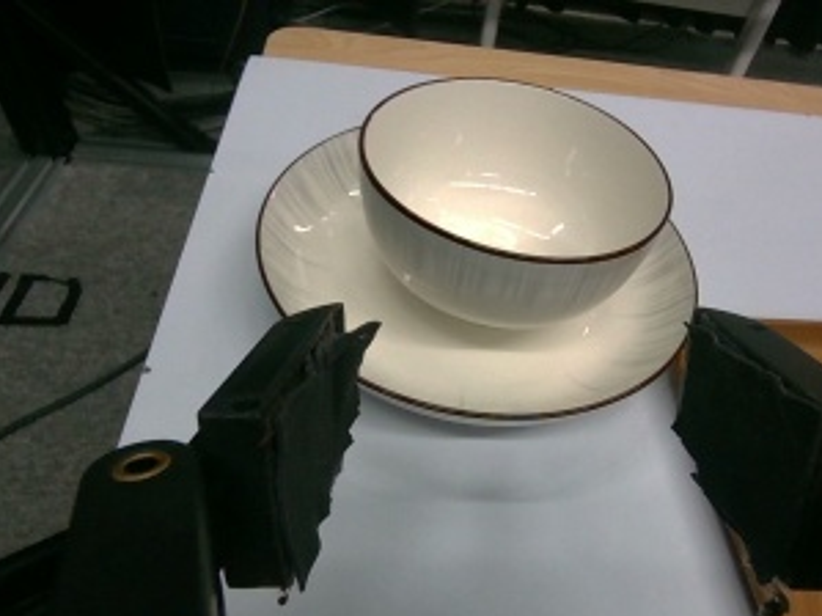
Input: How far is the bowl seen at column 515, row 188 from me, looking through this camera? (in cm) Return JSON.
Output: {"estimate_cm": 27.8}
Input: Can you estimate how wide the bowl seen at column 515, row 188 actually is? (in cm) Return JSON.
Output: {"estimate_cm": 11.1}
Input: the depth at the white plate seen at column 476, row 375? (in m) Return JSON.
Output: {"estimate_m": 0.230}
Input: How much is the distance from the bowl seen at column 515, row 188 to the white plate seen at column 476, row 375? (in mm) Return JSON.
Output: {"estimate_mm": 98}
